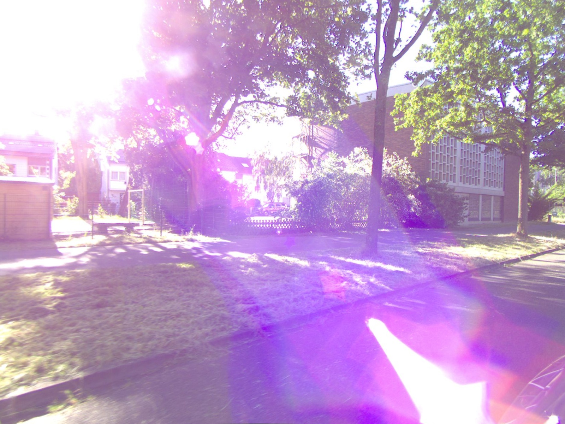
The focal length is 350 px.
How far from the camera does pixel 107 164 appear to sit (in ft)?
148

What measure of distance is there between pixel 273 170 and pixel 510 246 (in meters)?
40.4

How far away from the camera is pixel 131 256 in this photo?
853cm

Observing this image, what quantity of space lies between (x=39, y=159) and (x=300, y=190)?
37.2 m

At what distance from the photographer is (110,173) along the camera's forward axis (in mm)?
45322

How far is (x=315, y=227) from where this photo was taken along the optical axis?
18166 mm

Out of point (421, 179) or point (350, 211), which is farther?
point (421, 179)

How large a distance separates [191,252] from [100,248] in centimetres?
255

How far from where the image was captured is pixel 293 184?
19398mm

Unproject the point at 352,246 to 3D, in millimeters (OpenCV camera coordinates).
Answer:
(2295, 1076, 11716)

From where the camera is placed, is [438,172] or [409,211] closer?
[409,211]

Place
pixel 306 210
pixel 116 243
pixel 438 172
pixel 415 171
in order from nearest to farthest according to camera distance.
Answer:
pixel 116 243 → pixel 306 210 → pixel 415 171 → pixel 438 172

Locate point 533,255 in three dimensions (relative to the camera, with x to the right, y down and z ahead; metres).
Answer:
(8.47, 1.41, 12.54)

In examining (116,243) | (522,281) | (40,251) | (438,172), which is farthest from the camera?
(438,172)

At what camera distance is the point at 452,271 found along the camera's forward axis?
8.46 meters

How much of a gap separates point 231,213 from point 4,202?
8.48 m

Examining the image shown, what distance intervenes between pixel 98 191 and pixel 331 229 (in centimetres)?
4315

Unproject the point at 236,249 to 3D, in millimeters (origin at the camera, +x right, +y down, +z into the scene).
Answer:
(-1404, 1076, 10447)

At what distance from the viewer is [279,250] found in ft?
34.5

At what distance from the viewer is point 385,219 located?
23.2m

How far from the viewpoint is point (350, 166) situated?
20823 millimetres

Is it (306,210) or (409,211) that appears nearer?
(306,210)

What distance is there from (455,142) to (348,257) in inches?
952
